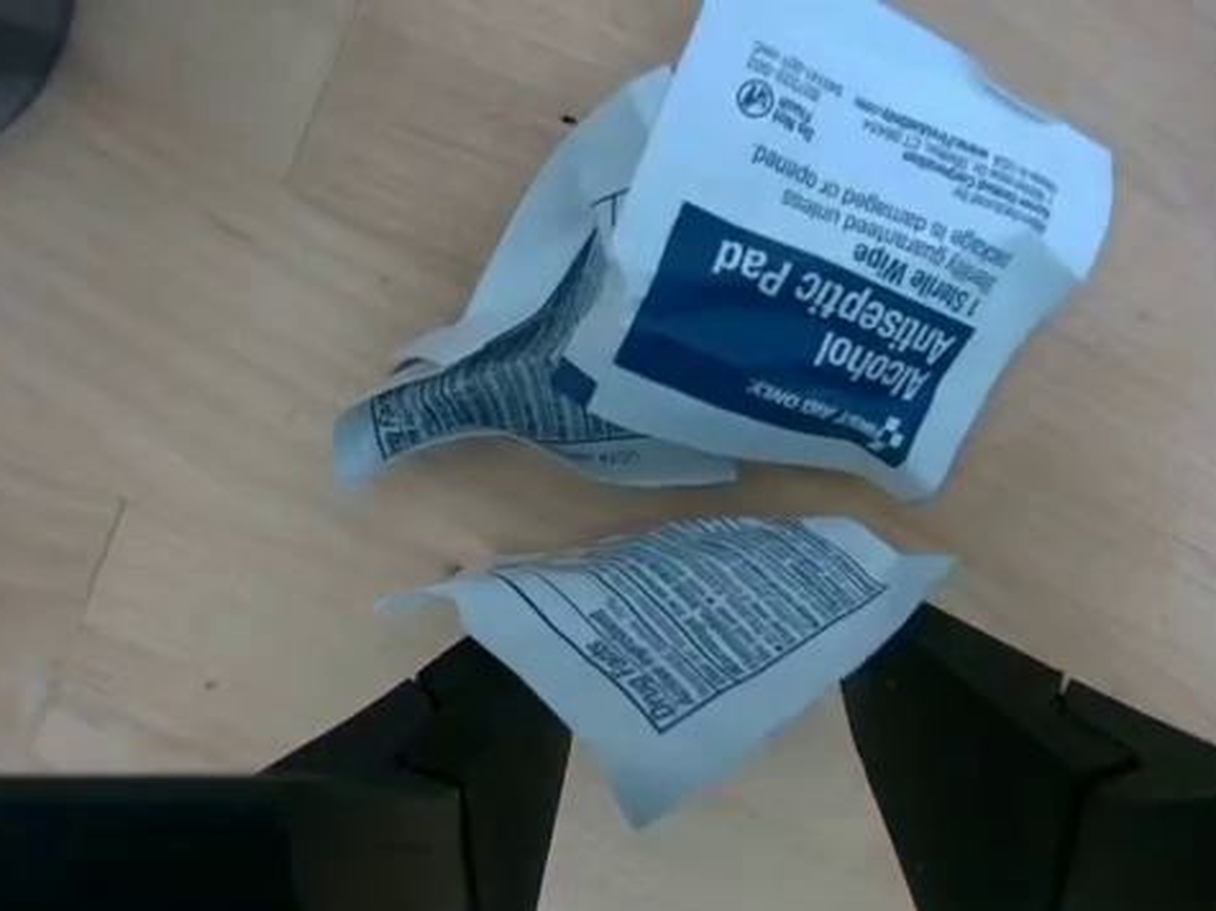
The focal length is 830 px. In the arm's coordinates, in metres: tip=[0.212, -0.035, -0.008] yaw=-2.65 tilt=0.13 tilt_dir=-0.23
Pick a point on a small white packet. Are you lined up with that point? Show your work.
Small white packet: at (469, 387)
Going straight down, the gripper lands at: (700, 606)
Offset right in the image ≈ -0.028 m
Offset up in the image ≈ 0.031 m
Image right, in the arm's axes = (cos(yaw), sin(yaw)) = (cos(-2.65), sin(-2.65)) = (-0.882, -0.472)
Image up, in the arm's axes = (-sin(yaw), cos(yaw)) = (0.472, -0.882)
Move = offset right × image right + offset up × image up = -0.028 × (-0.882, -0.472) + 0.031 × (0.472, -0.882) = (0.039, -0.014) m
Goal = tip + move = (0.212, -0.035) + (0.039, -0.014) = (0.251, -0.049) m
Distance to move = √(0.039² + (-0.014)²) = 0.041 m
Lined up (within 0.02 m)? 0.041 ≥ 0.02, so no
